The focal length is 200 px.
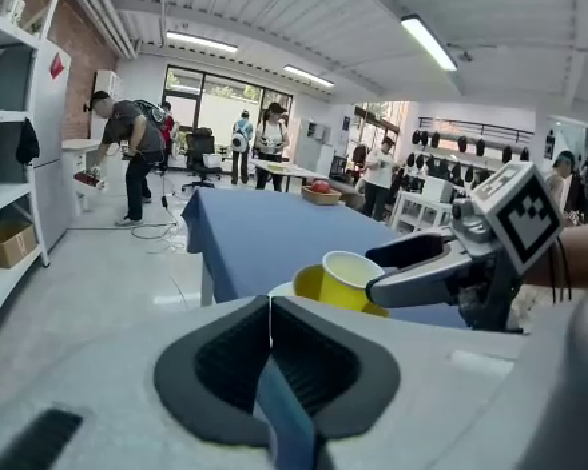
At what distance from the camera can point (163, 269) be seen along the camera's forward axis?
4.426ft

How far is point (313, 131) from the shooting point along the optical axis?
197.99 inches

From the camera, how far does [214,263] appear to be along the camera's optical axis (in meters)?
0.375

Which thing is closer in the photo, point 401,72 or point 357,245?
point 357,245

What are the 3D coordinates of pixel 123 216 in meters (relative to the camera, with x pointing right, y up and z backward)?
(-1.834, 0.127, -1.744)

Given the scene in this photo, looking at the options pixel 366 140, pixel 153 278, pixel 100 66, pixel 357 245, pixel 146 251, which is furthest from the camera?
pixel 366 140

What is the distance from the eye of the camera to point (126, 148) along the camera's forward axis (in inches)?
54.05

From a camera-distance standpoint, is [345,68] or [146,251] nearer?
[146,251]

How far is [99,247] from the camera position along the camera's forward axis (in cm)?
124.4

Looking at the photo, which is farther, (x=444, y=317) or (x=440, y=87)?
(x=440, y=87)

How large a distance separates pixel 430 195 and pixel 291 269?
8.622ft

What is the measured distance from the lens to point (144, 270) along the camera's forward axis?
4.138ft

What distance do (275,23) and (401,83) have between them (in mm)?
2939

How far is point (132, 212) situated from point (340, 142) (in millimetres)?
5451

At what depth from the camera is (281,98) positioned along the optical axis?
4571 millimetres

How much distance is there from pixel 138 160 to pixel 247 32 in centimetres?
269.2

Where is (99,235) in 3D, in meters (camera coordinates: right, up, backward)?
(-1.736, -0.084, -1.360)

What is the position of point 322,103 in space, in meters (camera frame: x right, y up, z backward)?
(0.881, 3.595, -4.838)

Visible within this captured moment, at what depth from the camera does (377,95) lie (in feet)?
13.029

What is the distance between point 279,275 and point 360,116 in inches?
221.66

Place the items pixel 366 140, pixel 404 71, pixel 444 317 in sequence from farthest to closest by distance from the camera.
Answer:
pixel 366 140 > pixel 404 71 > pixel 444 317

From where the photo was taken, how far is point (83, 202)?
1521 millimetres

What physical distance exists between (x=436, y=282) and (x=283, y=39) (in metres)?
4.040
